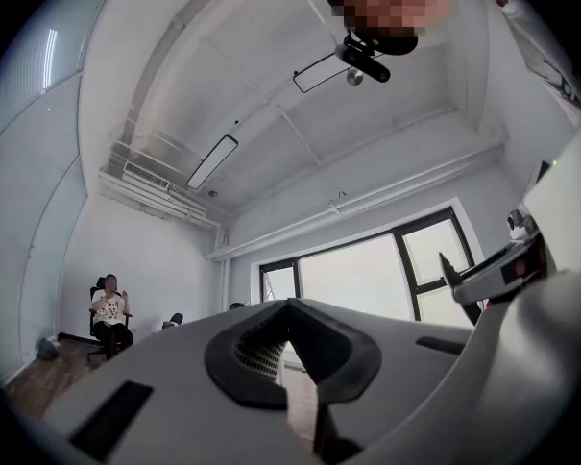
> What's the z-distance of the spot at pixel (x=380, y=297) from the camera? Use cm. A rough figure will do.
Approx. 172 centimetres
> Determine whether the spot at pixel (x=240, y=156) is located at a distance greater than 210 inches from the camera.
No
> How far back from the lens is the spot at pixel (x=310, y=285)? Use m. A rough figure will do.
Approx. 2.37 metres
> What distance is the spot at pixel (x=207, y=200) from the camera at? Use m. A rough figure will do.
Approx. 3.08 metres
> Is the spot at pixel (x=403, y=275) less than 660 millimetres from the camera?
No
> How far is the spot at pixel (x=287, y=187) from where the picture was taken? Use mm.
Approx. 2763 millimetres
